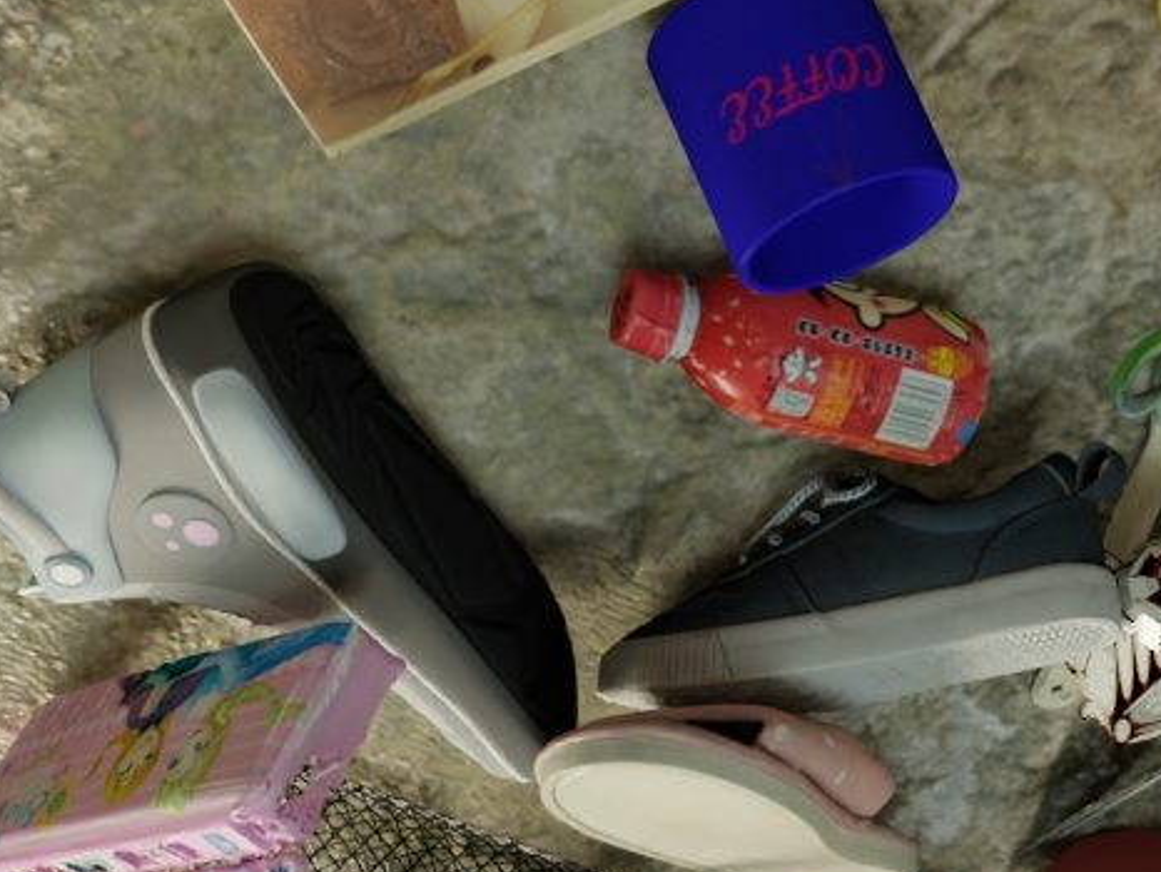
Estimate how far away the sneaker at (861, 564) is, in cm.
91.5
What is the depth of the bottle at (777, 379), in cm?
85.2
